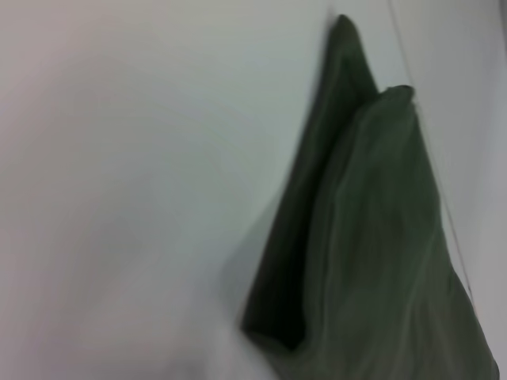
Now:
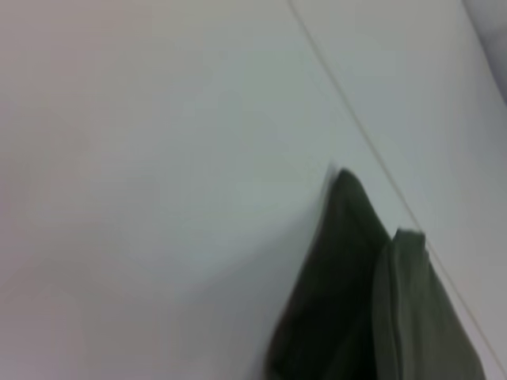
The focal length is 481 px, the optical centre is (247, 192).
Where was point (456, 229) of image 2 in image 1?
[421, 18]
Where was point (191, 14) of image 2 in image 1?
out of view
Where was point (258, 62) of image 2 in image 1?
out of view
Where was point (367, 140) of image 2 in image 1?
out of view
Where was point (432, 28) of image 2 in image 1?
out of view
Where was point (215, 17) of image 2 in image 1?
out of view
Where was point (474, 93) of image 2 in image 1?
out of view
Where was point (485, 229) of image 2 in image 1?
[445, 31]
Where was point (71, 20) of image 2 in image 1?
out of view
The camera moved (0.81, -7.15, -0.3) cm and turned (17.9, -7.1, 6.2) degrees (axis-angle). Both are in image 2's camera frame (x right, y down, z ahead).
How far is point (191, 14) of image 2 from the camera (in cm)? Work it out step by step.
In image 1: out of view, so can't triangulate
Estimated depth ~ 24.6 cm
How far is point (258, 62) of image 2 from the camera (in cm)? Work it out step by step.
In image 1: out of view, so can't triangulate
Estimated depth ~ 28.1 cm
